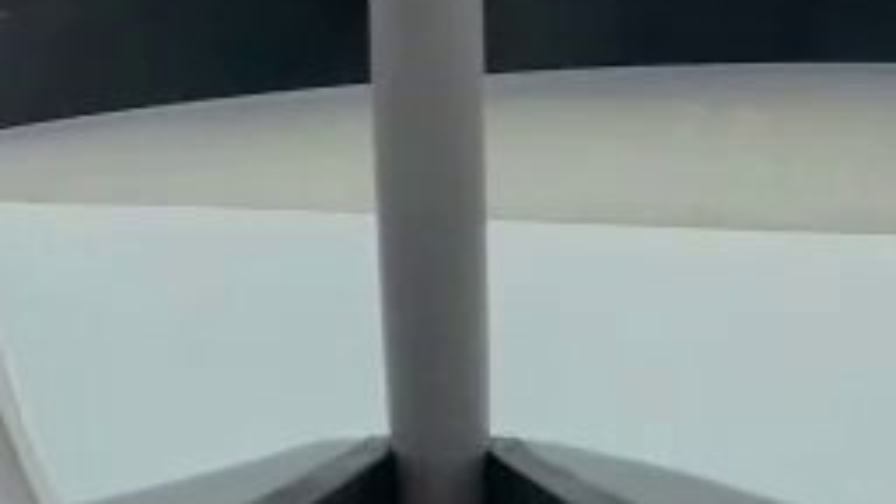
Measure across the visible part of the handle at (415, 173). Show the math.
True size ≈ 2.0 cm
Edge pixels: (376, 176), (484, 170)
Size in the image = √((484 - 376)² + (176 - 170)²) = 108 px
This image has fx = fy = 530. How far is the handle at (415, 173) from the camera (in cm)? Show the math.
Distance = focal length × true size / size in the image = 530 × 2.0 / 108 = 9.8 cm
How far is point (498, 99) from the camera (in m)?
0.238
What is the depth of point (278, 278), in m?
0.292
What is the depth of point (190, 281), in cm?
31.0
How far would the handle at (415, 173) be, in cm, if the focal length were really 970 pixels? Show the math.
Distance = focal length × true size / size in the image = 970 × 2.0 / 108 = 18.0 cm
